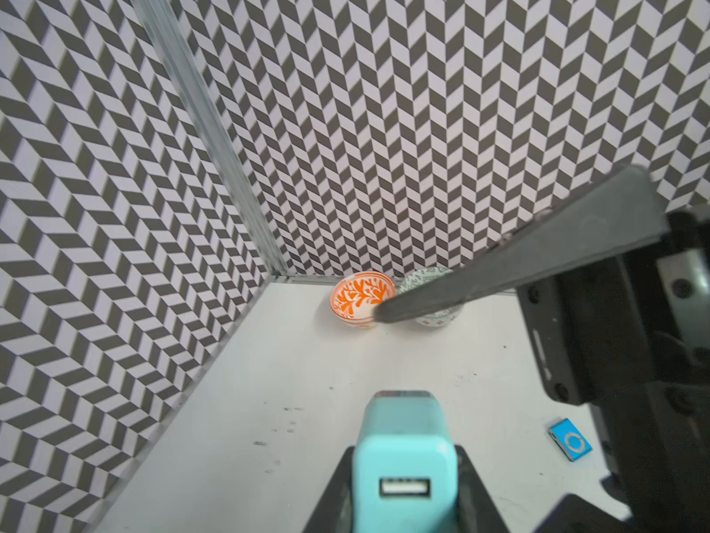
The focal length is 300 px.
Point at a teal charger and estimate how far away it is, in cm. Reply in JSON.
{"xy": [404, 461], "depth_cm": 7.4}
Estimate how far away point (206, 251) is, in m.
0.538
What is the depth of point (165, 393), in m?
0.477
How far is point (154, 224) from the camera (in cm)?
44.9
